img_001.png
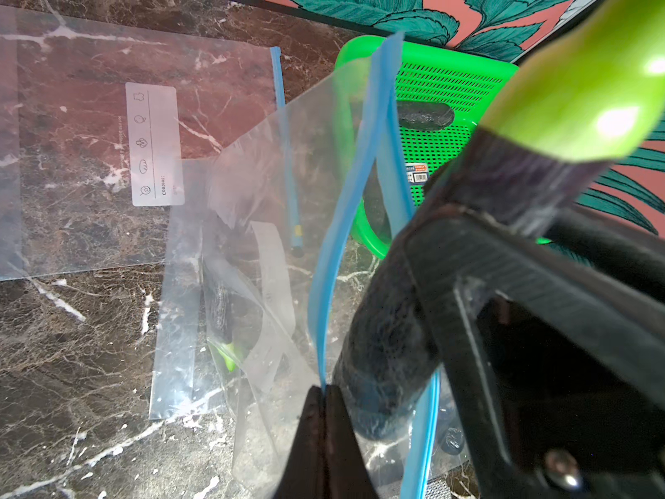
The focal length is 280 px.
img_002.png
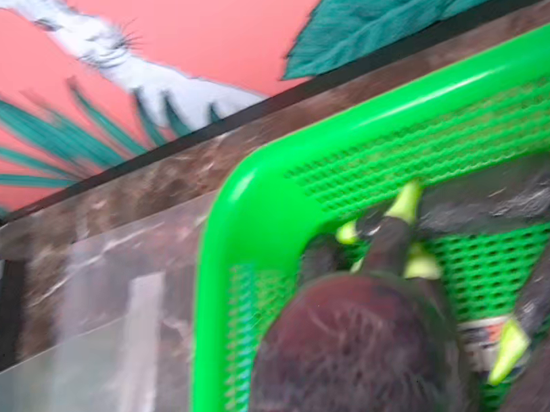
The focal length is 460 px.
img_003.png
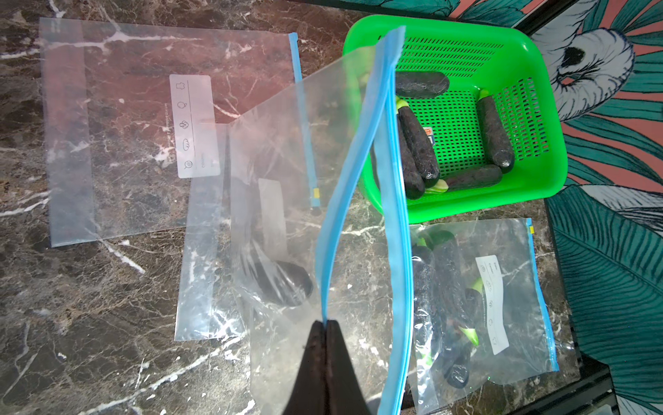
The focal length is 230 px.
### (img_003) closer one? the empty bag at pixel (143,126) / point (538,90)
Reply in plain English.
The empty bag at pixel (143,126).

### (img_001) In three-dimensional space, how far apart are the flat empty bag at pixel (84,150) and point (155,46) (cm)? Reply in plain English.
It's about 15.1 centimeters.

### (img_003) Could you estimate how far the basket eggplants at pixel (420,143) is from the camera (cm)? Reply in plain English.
Depth: 38.5 centimeters.

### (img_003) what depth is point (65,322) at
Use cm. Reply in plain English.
Estimated at 26.4 centimeters.

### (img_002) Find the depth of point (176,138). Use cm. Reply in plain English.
Around 60.3 centimeters.

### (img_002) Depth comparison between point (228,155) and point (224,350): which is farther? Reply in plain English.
Point (228,155), it's more distant.

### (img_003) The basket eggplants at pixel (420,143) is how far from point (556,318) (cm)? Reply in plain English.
Best guess: 45.2 centimeters.

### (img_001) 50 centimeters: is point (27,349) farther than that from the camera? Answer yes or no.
no

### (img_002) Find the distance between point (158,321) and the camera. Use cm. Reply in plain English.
Approximately 49.9 centimeters.

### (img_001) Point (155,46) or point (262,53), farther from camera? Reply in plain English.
Point (262,53) is further.

